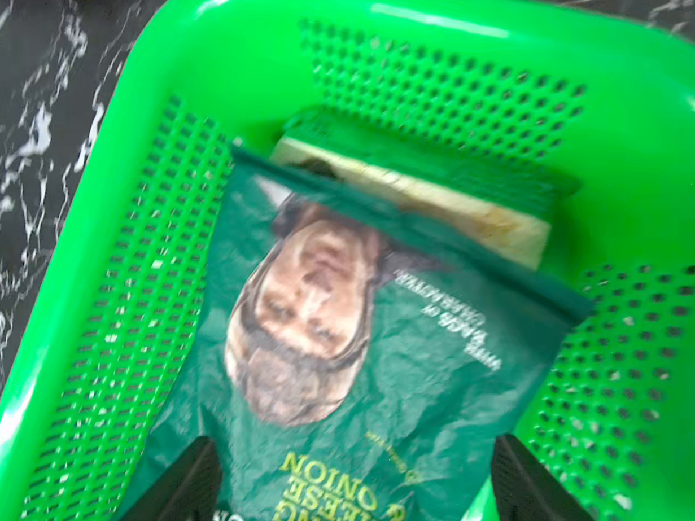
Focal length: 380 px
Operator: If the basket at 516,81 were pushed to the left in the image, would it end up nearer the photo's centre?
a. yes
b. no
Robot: a
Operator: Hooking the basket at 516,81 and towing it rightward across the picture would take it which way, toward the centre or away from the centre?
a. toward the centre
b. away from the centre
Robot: b
